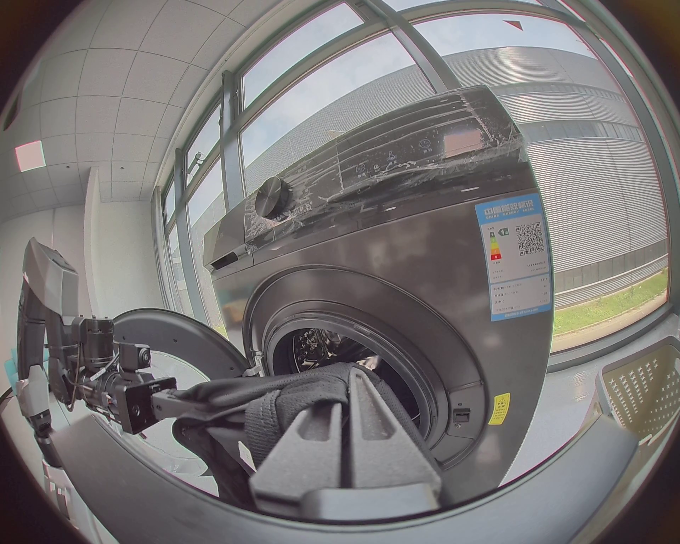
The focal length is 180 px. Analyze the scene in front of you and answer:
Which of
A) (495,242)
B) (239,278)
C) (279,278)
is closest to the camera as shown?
(495,242)

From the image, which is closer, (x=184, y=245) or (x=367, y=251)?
(x=367, y=251)

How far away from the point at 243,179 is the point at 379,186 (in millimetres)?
1528

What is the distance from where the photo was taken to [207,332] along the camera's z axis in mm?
311

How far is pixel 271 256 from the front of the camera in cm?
26.0

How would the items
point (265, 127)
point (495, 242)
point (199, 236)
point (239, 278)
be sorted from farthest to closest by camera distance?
1. point (199, 236)
2. point (265, 127)
3. point (239, 278)
4. point (495, 242)

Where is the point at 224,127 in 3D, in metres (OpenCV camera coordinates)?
(-0.996, -1.237, 1.158)

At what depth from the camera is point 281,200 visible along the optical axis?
22.1 cm

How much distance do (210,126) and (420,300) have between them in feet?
8.60

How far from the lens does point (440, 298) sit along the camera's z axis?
0.534ft

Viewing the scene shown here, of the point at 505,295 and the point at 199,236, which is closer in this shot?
the point at 505,295

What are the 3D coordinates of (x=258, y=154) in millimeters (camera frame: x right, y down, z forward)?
(-628, -894, 1187)

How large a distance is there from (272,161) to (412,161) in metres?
1.30

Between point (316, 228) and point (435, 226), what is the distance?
5.10 inches

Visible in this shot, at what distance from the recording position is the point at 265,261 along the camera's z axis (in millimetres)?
270

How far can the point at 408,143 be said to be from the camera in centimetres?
14.7

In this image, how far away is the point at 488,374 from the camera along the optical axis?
146 millimetres

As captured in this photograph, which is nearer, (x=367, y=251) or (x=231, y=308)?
(x=367, y=251)

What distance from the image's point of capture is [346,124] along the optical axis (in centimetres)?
81.7

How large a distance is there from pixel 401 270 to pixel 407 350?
0.10 meters

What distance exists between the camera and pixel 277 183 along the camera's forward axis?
0.22 m

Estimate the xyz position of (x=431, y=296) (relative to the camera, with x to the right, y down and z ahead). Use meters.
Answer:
(0.089, 0.025, 0.167)

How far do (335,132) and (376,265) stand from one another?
40.18 inches
